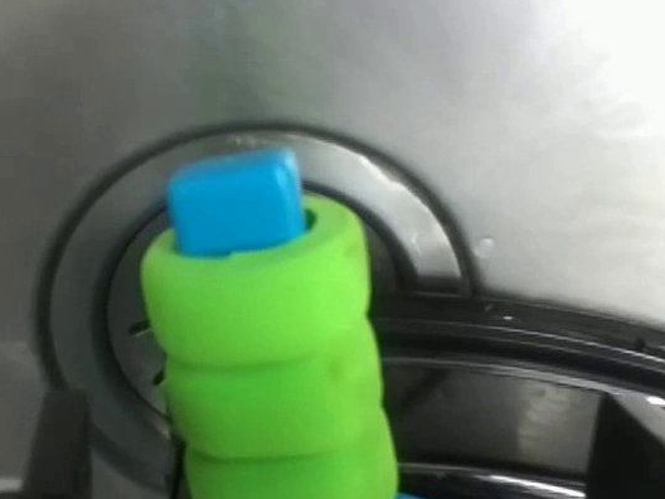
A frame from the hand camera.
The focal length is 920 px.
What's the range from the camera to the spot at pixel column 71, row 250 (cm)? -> About 23 centimetres
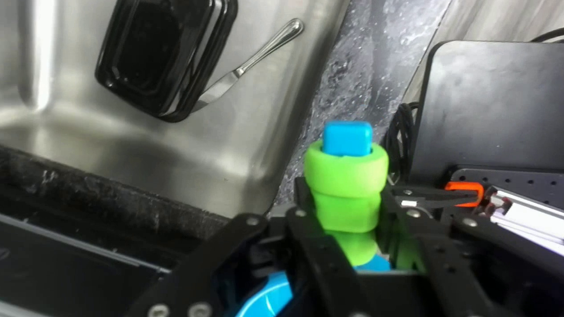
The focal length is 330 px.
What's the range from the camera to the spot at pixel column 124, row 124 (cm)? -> About 50 centimetres
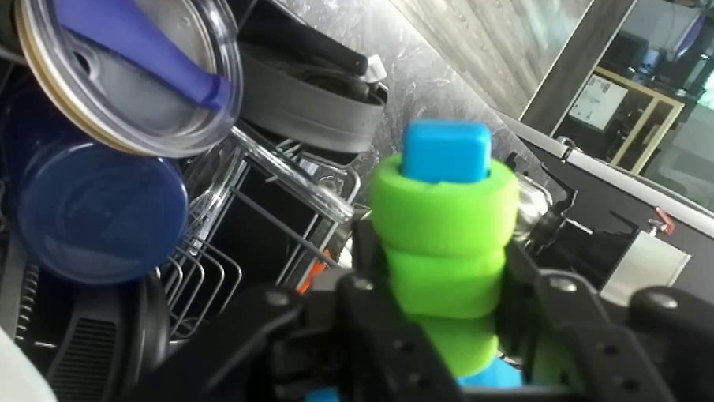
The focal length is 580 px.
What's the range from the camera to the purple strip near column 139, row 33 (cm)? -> About 20 centimetres
